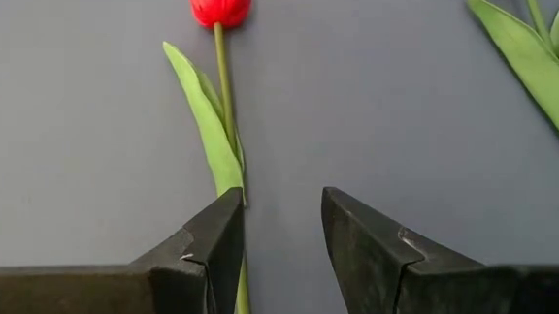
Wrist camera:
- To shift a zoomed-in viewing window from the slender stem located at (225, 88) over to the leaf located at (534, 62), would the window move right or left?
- Right
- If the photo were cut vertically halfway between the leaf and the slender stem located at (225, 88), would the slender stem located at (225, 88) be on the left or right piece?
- Left
